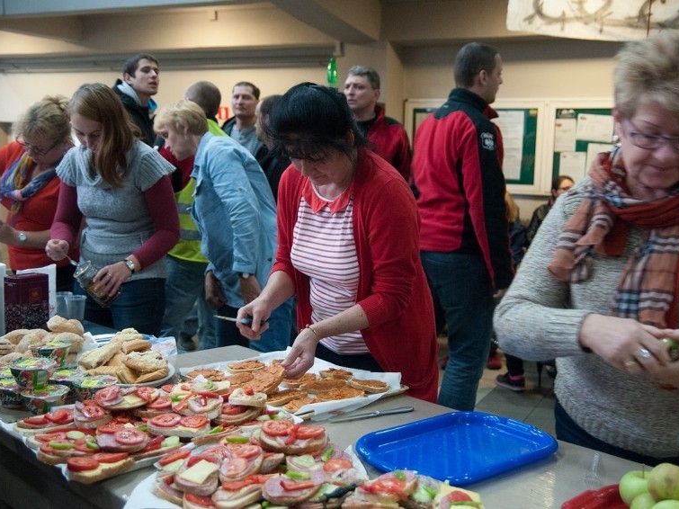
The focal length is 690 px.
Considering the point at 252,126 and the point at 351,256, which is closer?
the point at 351,256

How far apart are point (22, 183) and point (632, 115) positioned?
8.01 feet

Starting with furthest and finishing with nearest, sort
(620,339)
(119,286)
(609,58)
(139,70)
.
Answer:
1. (609,58)
2. (139,70)
3. (119,286)
4. (620,339)

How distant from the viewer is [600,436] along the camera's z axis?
138 cm

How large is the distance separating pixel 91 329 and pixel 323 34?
14.2ft

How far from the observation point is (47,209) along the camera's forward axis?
2801mm

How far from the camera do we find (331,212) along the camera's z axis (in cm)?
183

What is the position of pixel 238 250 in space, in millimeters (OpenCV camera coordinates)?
(-388, -16, 2659)

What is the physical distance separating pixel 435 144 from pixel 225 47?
4.01m

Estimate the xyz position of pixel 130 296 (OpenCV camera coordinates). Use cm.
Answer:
(-75, 15, 249)

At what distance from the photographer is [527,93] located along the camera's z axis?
5608mm

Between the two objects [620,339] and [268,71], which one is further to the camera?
[268,71]

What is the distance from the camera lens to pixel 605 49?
529 centimetres

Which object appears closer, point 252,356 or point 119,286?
point 252,356

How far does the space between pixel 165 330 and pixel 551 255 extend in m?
2.65

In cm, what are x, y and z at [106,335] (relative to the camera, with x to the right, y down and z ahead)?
(-72, 25, 214)

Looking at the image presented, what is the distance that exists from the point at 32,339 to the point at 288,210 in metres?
0.77

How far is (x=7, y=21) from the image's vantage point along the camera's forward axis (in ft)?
22.1

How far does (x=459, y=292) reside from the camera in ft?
9.81

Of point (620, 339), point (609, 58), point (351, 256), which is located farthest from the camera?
point (609, 58)

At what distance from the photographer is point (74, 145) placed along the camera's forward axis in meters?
2.90

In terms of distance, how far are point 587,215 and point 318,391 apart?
72 centimetres

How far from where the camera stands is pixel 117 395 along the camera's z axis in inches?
56.2
